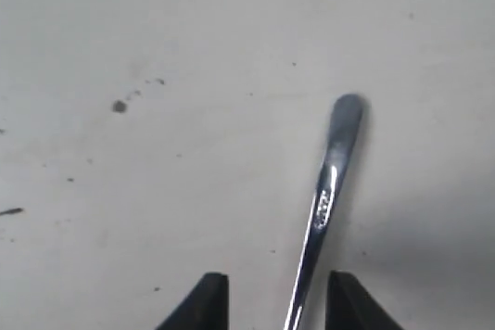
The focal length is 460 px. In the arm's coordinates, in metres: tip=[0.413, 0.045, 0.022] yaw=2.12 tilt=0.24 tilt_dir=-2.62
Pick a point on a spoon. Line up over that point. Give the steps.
Spoon: pixel (348, 112)
Where the gripper would land: (276, 258)
Error right in the image: about 0.023 m
Error up in the image: about 0.051 m
Image right, in the arm's axes = (cos(yaw), sin(yaw)) = (cos(2.12), sin(2.12)) = (-0.522, 0.853)
Image up, in the arm's axes = (-sin(yaw), cos(yaw)) = (-0.853, -0.522)
Move = error right * image right + error up * image up = 0.023 * (-0.522, 0.853) + 0.051 * (-0.853, -0.522) = (-0.056, -0.007) m
Target = tip + move = (0.413, 0.045) + (-0.056, -0.007) = (0.357, 0.038) m
Length of the move = sqrt((-0.056)^2 + (-0.007)^2) = 0.056 m
Lined up already (within 0.02 m)? 0.056 >= 0.02, so no
